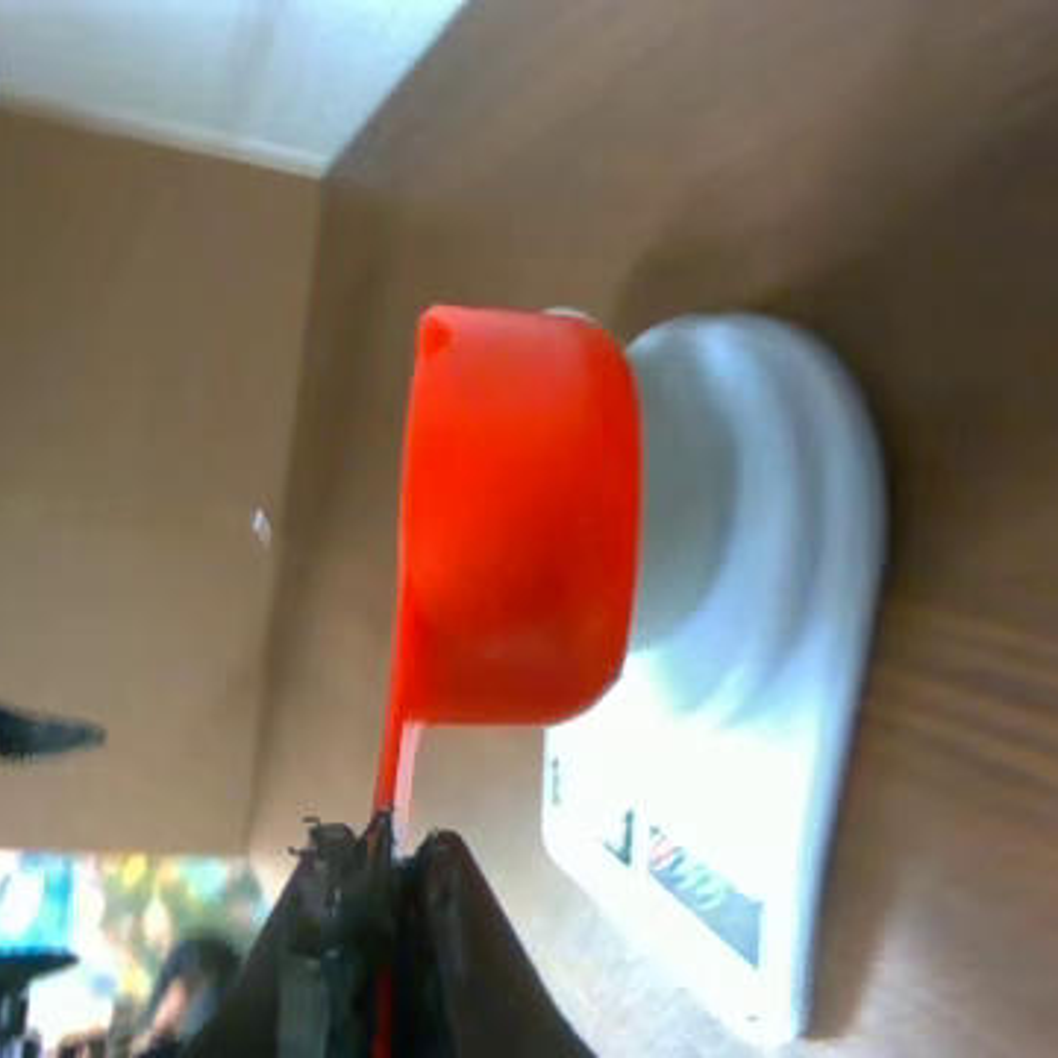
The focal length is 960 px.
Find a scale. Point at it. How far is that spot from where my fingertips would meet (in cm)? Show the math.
Where the fingertips would meet: at (404, 878), depth ≈ 9.5 cm
Scale: at (697, 765), depth ≈ 31.4 cm
Ahead = object depth - fingertip depth = 31.4 - 9.5 = 21.9 cm
Right of the fingertips ≈ 9.6 cm
Down from the fingertips ≈ 4.3 cm
Total distance = sqrt(ahead^2 + right^2 + down^2) = sqrt(21.9^2 + 9.6^2 + 4.3^2) = 24.3 cm
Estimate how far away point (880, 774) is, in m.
0.273
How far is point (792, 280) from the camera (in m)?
0.331
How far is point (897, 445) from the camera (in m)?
0.280
